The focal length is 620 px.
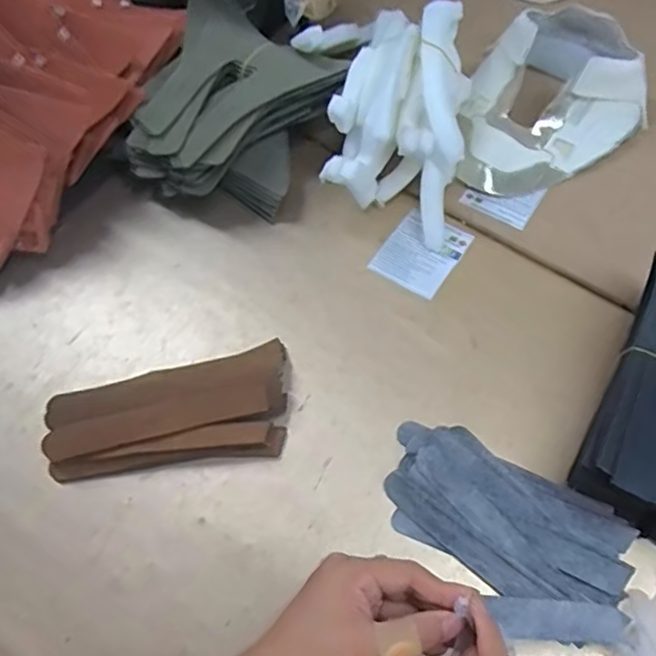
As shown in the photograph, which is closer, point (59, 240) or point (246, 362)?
point (246, 362)

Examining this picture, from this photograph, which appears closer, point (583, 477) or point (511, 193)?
point (583, 477)

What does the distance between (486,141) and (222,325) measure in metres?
0.326

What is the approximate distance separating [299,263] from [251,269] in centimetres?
4.6

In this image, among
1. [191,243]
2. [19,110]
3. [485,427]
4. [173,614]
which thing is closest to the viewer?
[173,614]

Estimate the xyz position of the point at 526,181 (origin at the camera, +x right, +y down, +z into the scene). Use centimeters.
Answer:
(20.1, -14.7, 61.6)

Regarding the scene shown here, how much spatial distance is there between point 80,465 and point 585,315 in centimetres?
45.2

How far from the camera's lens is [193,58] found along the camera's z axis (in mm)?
617

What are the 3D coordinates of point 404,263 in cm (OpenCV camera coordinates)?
(7.5, -6.2, 59.4)

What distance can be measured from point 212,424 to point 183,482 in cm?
5.3

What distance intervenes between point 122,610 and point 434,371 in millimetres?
311

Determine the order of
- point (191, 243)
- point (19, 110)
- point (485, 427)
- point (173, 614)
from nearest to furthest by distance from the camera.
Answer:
point (173, 614)
point (485, 427)
point (19, 110)
point (191, 243)

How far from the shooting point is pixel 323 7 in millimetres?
621

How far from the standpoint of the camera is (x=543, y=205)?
0.604 m

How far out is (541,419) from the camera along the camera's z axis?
0.506 meters

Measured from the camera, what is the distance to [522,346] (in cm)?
54.0

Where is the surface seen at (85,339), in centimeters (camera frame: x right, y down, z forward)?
(-21.7, 1.2, 57.9)

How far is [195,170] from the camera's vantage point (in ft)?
1.929

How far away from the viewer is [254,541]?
48.1 cm

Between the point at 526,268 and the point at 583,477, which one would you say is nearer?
the point at 583,477

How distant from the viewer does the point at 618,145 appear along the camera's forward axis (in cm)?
62.1

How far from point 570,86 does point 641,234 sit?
0.540 ft

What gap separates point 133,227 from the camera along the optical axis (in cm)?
64.2
